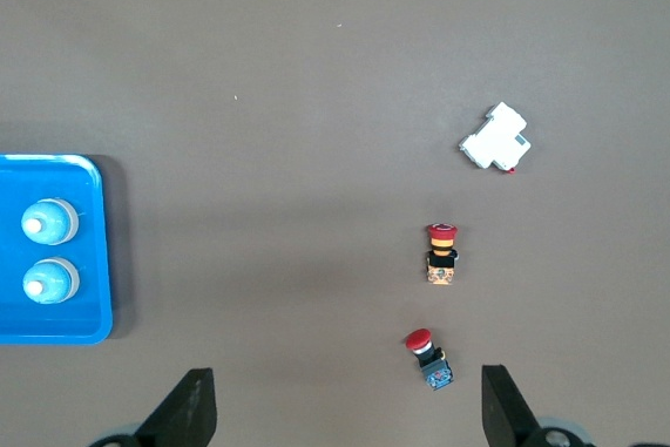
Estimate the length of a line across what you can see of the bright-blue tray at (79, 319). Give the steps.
Actual size ≈ 26.4 cm
Opposite edges: (56, 155), (56, 343)
Apparent size = 343 - 155 = 188 px
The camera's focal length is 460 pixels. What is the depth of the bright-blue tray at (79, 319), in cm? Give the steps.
Depth = focal length * actual size / apparent size = 460 * 26.4 / 188 = 64.6 cm
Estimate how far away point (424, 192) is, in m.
0.618
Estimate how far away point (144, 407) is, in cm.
67.1
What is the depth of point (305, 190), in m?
0.622
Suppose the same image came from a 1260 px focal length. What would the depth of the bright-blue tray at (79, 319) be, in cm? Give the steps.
Depth = focal length * actual size / apparent size = 1260 * 26.4 / 188 = 176.9 cm
